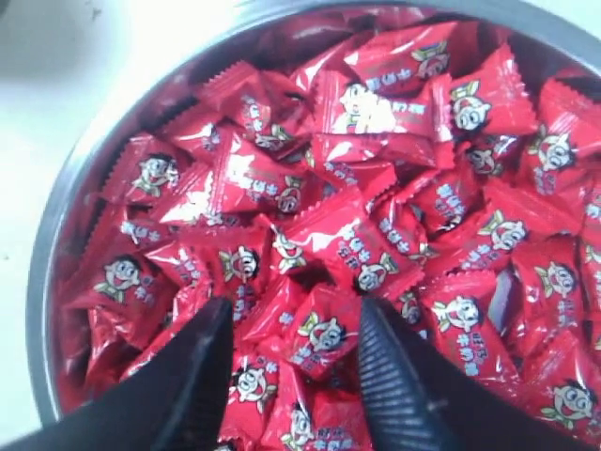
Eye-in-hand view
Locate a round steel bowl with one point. (56, 236)
